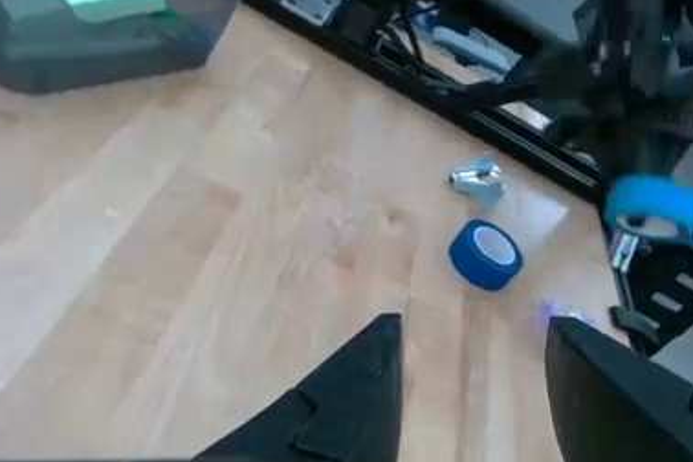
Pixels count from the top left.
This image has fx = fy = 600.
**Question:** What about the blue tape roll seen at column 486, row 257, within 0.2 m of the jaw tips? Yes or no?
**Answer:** no

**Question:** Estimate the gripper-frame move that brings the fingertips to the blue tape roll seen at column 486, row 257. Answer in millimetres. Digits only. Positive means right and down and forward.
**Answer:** [47, 133, 356]

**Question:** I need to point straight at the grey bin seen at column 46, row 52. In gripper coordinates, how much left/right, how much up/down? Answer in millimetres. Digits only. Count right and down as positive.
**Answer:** [-244, -34]

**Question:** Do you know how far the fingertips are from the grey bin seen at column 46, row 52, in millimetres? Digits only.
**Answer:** 381

